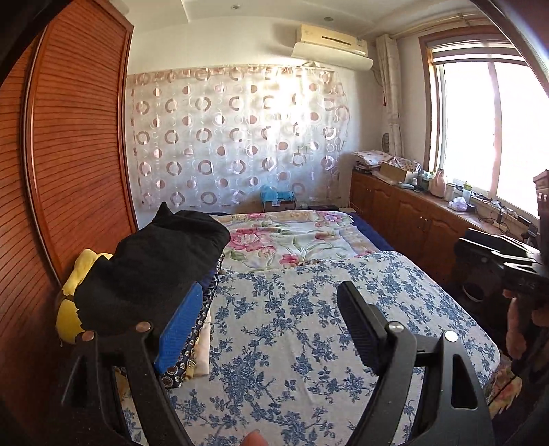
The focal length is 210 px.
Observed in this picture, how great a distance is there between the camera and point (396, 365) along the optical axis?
5.1 cm

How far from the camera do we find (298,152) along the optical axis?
196.1 cm

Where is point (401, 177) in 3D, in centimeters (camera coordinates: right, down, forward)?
(111.6, -45.2, 150.4)

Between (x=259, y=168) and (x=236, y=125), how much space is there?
47.6 cm

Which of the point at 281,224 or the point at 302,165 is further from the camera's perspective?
the point at 302,165

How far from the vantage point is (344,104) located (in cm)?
181.6

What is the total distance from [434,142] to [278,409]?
2164 mm

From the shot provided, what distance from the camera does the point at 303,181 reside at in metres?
2.078

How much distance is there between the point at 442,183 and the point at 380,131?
1.056m

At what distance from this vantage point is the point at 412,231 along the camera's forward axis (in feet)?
4.456

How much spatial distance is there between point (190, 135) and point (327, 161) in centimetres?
136.2

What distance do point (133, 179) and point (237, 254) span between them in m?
1.550

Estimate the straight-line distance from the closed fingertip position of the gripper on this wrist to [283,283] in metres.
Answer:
0.300

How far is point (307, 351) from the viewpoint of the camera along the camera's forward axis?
276 mm

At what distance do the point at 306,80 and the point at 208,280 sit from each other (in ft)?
6.922

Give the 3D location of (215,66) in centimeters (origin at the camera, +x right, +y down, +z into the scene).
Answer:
(-50.6, -152.9, 148.5)

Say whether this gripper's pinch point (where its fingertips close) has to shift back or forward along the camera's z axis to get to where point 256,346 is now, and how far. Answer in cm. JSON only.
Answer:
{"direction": "forward", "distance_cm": 15.4}

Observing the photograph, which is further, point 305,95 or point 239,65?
point 305,95

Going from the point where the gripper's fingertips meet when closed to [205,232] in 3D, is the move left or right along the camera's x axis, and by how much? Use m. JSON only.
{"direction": "left", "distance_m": 0.105}

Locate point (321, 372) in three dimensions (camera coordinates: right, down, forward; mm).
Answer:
(71, 195, 241)

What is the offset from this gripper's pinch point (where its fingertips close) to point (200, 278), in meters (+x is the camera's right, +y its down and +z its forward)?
(-0.102, 0.035, 0.165)

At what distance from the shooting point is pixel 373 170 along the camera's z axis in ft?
5.939

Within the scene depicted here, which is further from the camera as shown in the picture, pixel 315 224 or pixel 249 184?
pixel 249 184

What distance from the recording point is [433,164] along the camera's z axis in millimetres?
1451

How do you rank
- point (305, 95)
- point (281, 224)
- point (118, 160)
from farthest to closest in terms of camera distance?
point (305, 95) → point (281, 224) → point (118, 160)

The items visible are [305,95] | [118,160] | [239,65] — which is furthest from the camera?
[305,95]

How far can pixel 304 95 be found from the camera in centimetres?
173.9
